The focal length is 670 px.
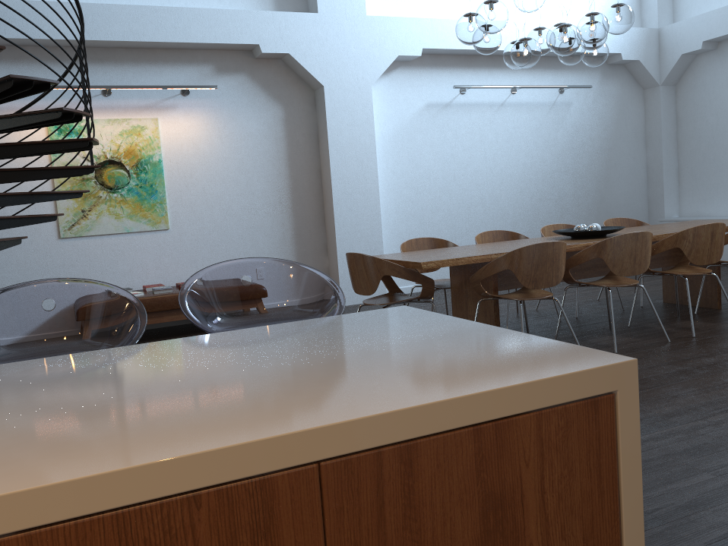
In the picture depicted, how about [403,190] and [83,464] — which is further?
[403,190]

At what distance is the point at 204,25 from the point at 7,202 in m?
2.85

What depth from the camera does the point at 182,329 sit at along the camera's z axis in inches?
279

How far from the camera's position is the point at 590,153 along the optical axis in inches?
381

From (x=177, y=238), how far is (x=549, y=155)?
5.20m

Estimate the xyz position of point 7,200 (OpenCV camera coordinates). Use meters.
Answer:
(-2.91, -0.60, 5.48)

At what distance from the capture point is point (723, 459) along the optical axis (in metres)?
2.84

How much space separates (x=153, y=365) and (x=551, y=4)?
30.2 feet

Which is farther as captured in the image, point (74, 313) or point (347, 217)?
point (347, 217)

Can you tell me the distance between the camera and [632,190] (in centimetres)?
1003

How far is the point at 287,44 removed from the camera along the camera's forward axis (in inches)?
293

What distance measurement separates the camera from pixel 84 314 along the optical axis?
209 cm

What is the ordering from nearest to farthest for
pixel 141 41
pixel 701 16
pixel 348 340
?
pixel 348 340 < pixel 141 41 < pixel 701 16

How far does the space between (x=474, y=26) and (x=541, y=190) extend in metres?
4.65

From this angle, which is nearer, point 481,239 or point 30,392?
point 30,392

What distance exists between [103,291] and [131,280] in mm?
5385

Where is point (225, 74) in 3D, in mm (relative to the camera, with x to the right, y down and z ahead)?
(-1546, -2211, 7473)

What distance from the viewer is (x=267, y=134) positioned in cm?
771

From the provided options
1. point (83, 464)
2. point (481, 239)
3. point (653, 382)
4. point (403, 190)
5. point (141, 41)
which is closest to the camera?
point (83, 464)

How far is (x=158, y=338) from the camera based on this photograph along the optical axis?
22.0 feet

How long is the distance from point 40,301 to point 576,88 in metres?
8.84

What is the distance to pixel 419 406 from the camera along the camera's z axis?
1039mm

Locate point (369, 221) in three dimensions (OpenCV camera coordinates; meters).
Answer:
(0.07, -0.61, 7.98)
